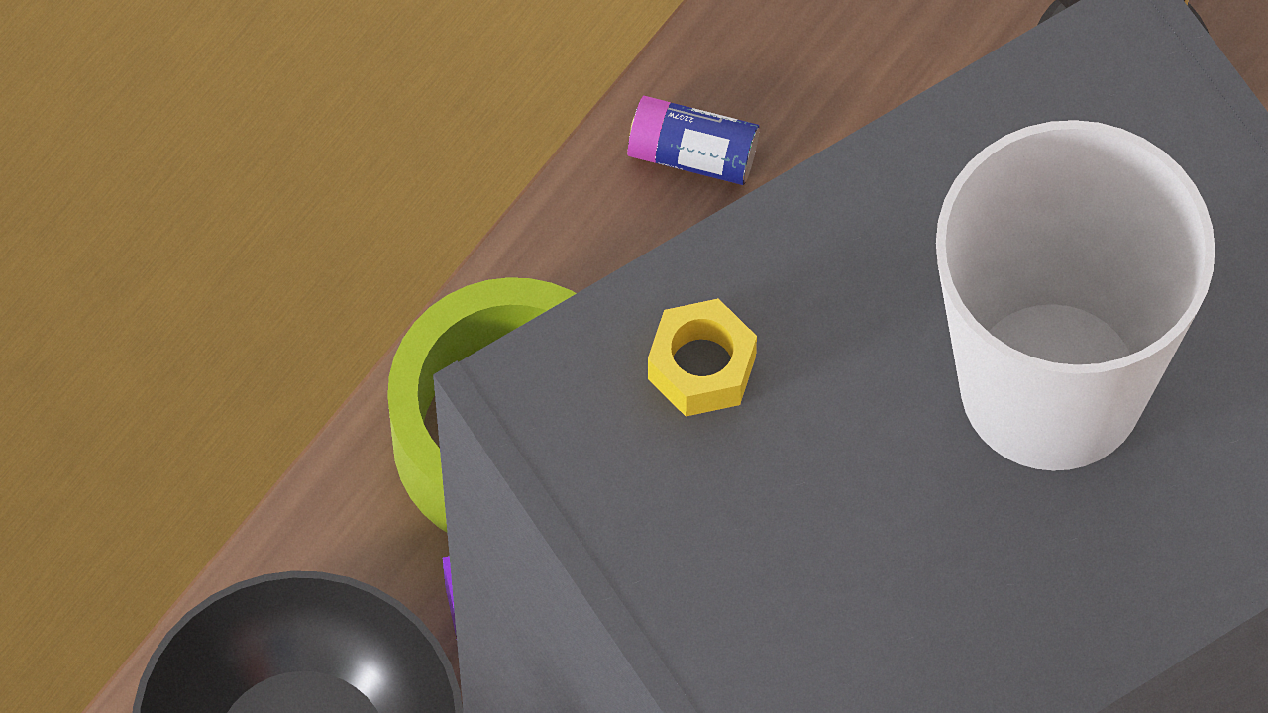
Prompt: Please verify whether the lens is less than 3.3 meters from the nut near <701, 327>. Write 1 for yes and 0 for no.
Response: 1

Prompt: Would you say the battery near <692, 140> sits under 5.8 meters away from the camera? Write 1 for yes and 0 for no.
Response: 1

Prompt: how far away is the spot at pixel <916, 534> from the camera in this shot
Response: 1.88 meters

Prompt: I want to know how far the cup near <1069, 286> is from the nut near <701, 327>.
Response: 0.12 meters

